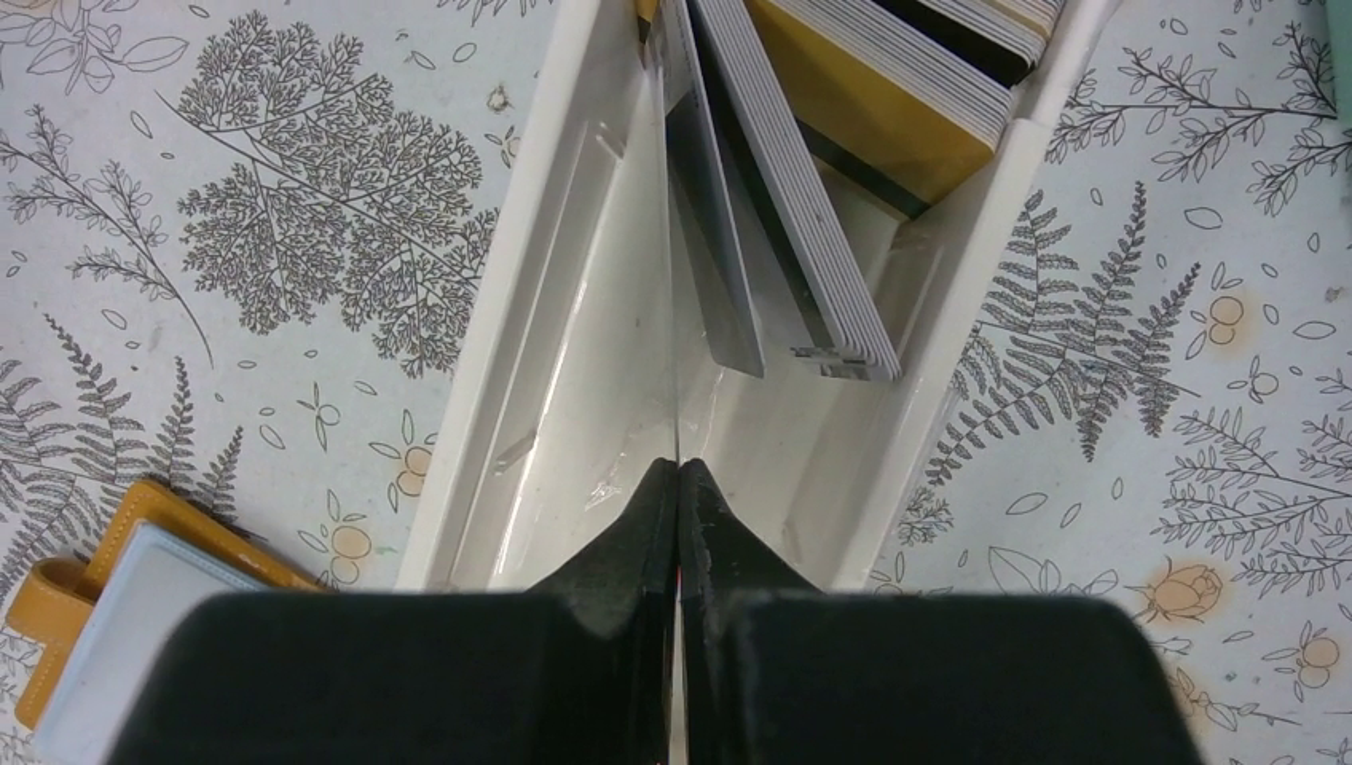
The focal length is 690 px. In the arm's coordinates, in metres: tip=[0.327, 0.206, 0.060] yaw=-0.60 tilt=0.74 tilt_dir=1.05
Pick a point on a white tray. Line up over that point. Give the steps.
White tray: at (593, 386)
Spot straight below the gripper: (693, 427)
Gap right in the picture ≈ -0.030 m
Gap up in the picture ≈ 0.011 m
Picture right, in the arm's axes = (cos(yaw), sin(yaw)) = (cos(-0.60), sin(-0.60)) = (0.825, -0.565)
Picture up, in the arm's axes = (-sin(yaw), cos(yaw)) = (0.565, 0.825)
Move = gap right × picture right + gap up × picture up = -0.030 × (0.825, -0.565) + 0.011 × (0.565, 0.825) = (-0.019, 0.026) m
Goal = tip + move = (0.327, 0.206) + (-0.019, 0.026) = (0.308, 0.232) m
Length of the move = √((-0.019)² + 0.026²) = 0.032 m
Lined up already (within 0.02 m)? 0.032 ≥ 0.02, so no
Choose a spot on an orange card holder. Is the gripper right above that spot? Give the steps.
Orange card holder: at (62, 582)
Spot straight below the gripper: (693, 427)
Gap right in the picture ≈ -0.199 m
Gap up in the picture ≈ -0.050 m
Picture right, in the arm's axes = (cos(yaw), sin(yaw)) = (cos(-0.60), sin(-0.60)) = (0.825, -0.565)
Picture up, in the arm's axes = (-sin(yaw), cos(yaw)) = (0.565, 0.825)
Move = gap right × picture right + gap up × picture up = -0.199 × (0.825, -0.565) + (-0.050) × (0.565, 0.825) = (-0.192, 0.071) m
Goal = tip + move = (0.327, 0.206) + (-0.192, 0.071) = (0.135, 0.277) m
Length of the move = √((-0.192)² + 0.071²) = 0.205 m
Lined up (within 0.02 m)? 0.205 ≥ 0.02, so no
